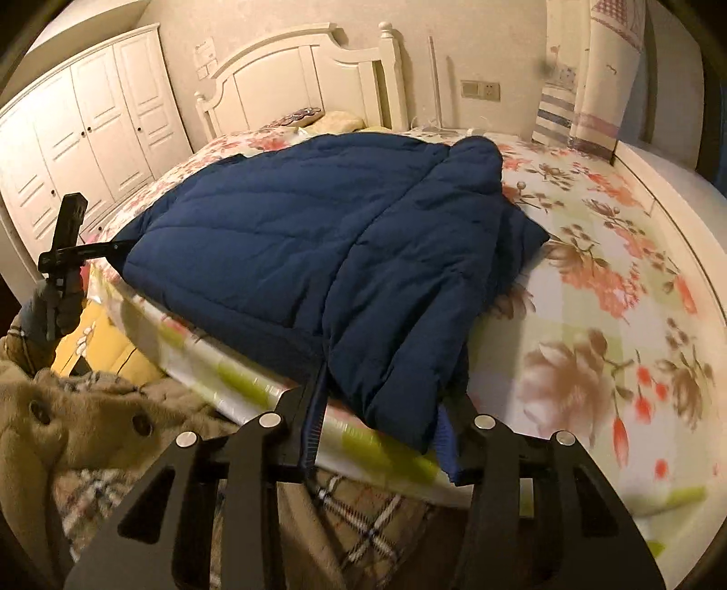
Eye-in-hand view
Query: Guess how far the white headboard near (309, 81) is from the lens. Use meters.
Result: Maybe 1.108 m.
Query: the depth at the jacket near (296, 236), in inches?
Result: Depth: 6.9 in.
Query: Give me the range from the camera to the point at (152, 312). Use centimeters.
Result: It's roughly 21.9 cm from the lens.
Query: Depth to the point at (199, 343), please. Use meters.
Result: Maybe 0.186 m.
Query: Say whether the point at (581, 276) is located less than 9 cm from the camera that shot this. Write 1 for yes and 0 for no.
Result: 0
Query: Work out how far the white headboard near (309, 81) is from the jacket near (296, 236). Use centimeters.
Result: They're about 146.0 cm apart.
